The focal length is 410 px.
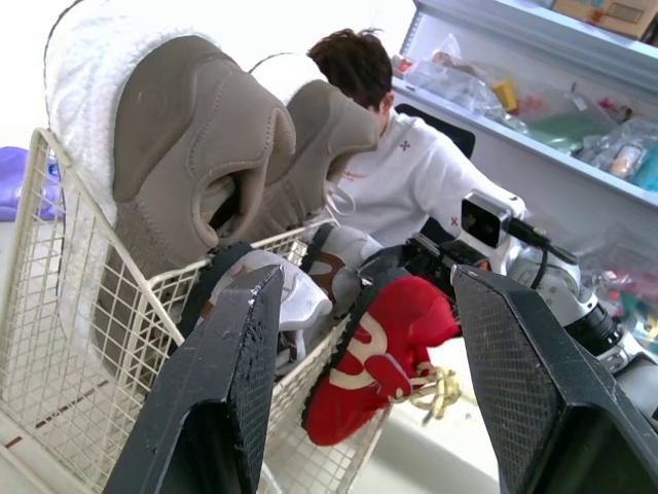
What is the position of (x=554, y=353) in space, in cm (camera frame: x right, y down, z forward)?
(3.6, 1.7, 6.5)

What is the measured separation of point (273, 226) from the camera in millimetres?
334

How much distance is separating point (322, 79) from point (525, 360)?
0.942 ft

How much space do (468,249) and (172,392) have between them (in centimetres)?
32.0

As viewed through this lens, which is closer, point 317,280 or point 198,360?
point 198,360

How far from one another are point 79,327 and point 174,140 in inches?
5.60

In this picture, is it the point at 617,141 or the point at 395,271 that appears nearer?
the point at 395,271

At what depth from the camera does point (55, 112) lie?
188mm

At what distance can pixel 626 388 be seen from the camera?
347mm

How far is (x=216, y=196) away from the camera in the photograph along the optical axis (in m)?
0.224

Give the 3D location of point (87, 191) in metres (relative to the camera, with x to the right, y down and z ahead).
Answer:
(-0.118, -0.027, 0.194)

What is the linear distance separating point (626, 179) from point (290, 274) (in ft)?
4.760

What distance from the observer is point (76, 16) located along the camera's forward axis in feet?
0.564

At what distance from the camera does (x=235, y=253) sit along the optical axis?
231mm

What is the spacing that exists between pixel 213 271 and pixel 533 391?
0.185 metres

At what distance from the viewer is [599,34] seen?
1.219m

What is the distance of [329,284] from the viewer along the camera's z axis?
1.146 ft

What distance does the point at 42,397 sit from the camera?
11.53 inches

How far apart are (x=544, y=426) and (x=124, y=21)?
210 mm

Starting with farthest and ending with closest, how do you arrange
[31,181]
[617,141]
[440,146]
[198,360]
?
[617,141] > [440,146] > [31,181] > [198,360]

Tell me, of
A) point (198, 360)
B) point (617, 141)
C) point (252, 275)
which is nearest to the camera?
point (198, 360)

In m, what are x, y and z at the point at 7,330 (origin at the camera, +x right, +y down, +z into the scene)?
(-0.201, 0.052, 0.247)

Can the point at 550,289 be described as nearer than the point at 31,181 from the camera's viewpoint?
No
